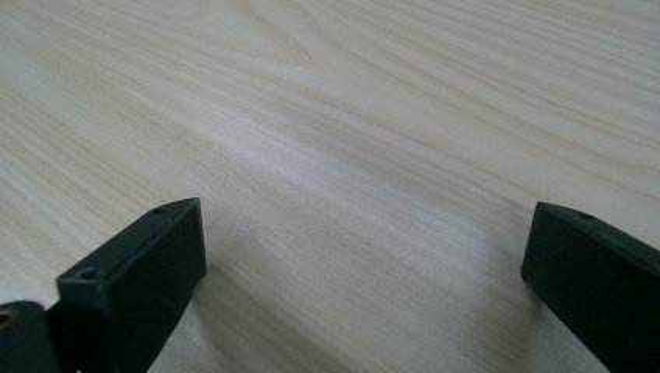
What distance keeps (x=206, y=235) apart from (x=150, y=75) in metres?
0.074

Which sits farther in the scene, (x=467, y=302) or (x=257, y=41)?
(x=257, y=41)

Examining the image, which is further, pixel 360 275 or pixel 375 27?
pixel 375 27

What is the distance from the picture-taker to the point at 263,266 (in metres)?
0.100

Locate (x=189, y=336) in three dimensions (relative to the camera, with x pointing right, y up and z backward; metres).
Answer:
(-0.038, -0.041, -0.091)

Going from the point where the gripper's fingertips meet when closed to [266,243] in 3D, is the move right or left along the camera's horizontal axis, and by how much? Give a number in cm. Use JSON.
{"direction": "left", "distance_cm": 2.8}

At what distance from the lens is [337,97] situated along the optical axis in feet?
0.424

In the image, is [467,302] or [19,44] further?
[19,44]

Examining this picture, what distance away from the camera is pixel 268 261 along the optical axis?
100 millimetres

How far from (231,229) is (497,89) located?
11.3 centimetres

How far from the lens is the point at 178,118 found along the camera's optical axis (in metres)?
0.124

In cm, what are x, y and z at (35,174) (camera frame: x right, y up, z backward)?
(-9.9, 0.4, -11.3)

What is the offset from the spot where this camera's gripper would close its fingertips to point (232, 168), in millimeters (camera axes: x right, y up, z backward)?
(-42, 13, -2)

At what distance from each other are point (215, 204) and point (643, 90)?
0.549ft

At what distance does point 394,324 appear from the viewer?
9.3 centimetres

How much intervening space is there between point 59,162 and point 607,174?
18.8 centimetres

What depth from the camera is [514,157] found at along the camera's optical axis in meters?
0.118

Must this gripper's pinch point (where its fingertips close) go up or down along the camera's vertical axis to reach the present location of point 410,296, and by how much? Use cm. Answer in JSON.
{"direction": "down", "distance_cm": 2.5}

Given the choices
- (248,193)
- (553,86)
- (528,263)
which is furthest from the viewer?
(553,86)

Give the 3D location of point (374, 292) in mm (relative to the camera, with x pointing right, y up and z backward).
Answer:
(13, -31, -97)

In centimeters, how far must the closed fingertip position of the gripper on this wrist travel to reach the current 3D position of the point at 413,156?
2.7

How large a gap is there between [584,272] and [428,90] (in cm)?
8.5

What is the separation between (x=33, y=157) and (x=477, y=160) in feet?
0.503

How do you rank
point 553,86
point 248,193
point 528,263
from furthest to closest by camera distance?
point 553,86, point 248,193, point 528,263

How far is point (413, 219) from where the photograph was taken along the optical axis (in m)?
0.107

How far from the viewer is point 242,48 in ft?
0.461

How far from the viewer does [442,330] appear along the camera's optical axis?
0.092 meters
